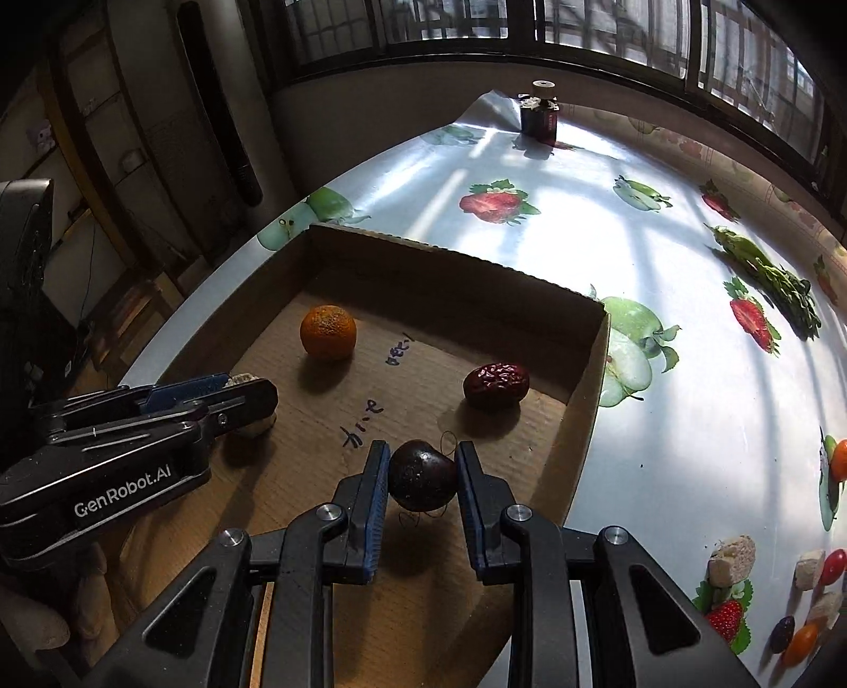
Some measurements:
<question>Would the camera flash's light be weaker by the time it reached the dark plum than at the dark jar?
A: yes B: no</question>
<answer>B</answer>
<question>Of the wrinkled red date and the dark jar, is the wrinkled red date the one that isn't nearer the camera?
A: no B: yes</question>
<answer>A</answer>
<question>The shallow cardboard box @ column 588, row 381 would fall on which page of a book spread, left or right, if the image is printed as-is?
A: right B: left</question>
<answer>A</answer>
